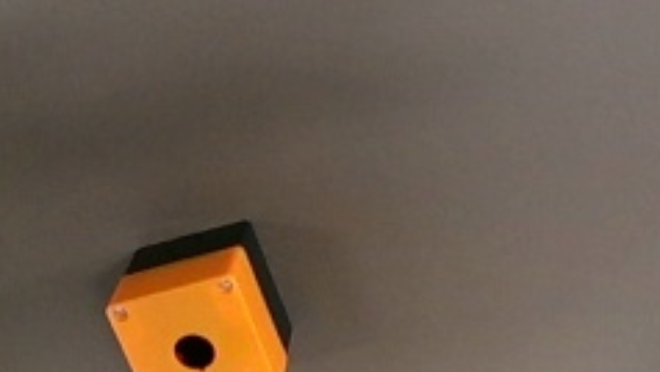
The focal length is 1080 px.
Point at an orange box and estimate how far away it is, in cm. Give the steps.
Pixel: (195, 309)
Edge pixels: (124, 345), (282, 303)
Apparent size = √((282 − 124)² + (345 − 303)²) = 163 px
Actual size ≈ 8.8 cm
Distance from the camera = focal length × actual size / apparent size = 1080 × 8.8 / 163 = 58.3 cm
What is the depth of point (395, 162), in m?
0.60
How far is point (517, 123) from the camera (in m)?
0.59
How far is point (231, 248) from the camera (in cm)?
58.5
